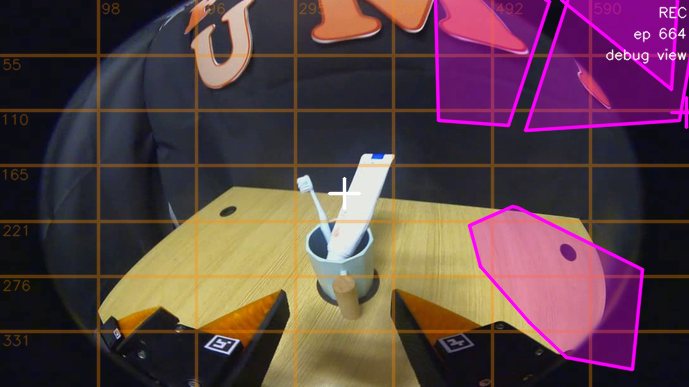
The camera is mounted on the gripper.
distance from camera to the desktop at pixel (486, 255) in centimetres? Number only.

32

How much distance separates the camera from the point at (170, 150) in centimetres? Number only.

51

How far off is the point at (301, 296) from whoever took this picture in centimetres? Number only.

29

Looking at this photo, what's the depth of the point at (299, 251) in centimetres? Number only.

40

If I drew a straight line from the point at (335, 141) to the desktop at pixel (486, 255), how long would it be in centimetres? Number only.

42

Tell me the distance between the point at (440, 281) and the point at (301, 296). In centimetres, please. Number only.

24

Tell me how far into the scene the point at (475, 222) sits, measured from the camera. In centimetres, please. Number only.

41

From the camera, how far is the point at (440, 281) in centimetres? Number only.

29

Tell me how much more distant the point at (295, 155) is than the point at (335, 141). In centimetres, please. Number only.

7

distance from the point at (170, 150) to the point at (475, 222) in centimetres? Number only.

98

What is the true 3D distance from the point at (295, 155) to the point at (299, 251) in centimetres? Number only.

27

